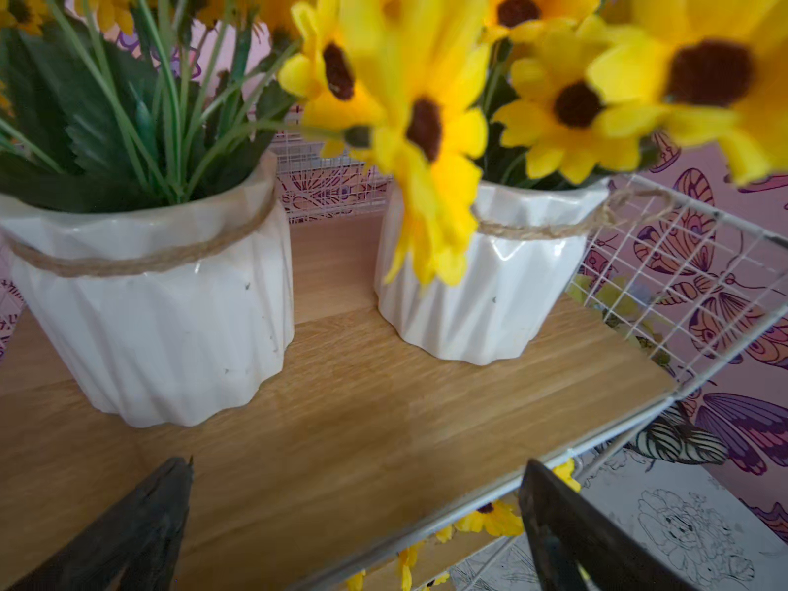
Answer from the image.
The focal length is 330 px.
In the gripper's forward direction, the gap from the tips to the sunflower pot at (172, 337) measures 2.0 centimeters.
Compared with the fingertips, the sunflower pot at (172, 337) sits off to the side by 5.5 centimeters to the left.
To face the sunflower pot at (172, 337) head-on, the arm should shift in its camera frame up.
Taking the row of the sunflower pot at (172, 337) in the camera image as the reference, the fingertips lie below it.
